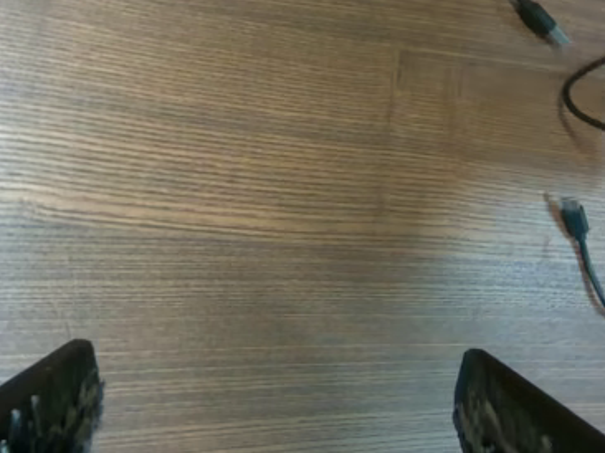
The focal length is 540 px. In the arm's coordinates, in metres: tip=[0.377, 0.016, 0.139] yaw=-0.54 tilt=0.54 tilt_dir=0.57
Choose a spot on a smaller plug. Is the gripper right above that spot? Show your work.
Smaller plug: at (576, 224)
Spot straight below the gripper: (195, 264)
Error right in the picture ≈ 0.210 m
Error up in the picture ≈ 0.017 m
Picture right, in the arm's axes = (cos(yaw), sin(yaw)) = (cos(-0.54), sin(-0.54)) = (0.858, -0.514)
Picture up, in the arm's axes = (-sin(yaw), cos(yaw)) = (0.514, 0.858)
Move = error right × picture right + error up × picture up = 0.210 × (0.858, -0.514) + 0.017 × (0.514, 0.858) = (0.189, -0.093) m
Target = tip + move = (0.377, 0.016) + (0.189, -0.093) = (0.566, -0.077) m
Distance to move = √(0.189² + (-0.093)²) = 0.211 m
Lined up (within 0.02 m)? 0.211 ≥ 0.02, so no
